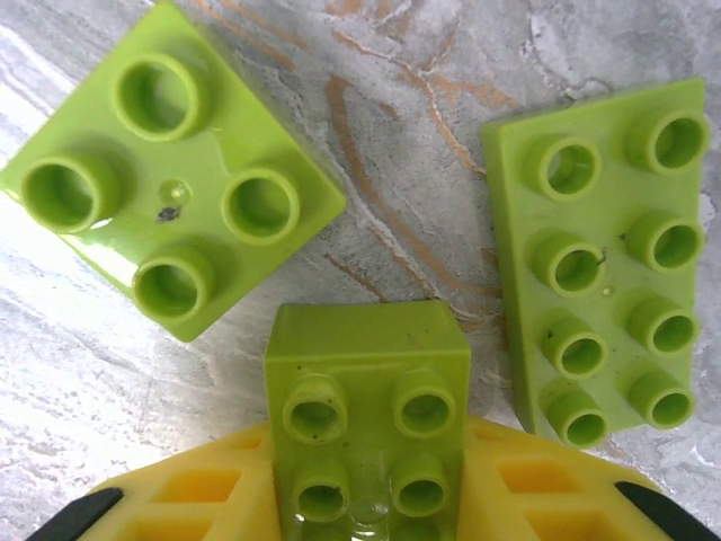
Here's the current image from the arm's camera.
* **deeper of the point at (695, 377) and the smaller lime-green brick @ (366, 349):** the point at (695, 377)
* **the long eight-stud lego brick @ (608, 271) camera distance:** 7.4 cm
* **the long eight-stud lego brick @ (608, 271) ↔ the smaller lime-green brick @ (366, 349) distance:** 4.4 cm
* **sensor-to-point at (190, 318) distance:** 6.3 cm
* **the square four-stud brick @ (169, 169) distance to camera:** 5.7 cm
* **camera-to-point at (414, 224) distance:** 7.9 cm
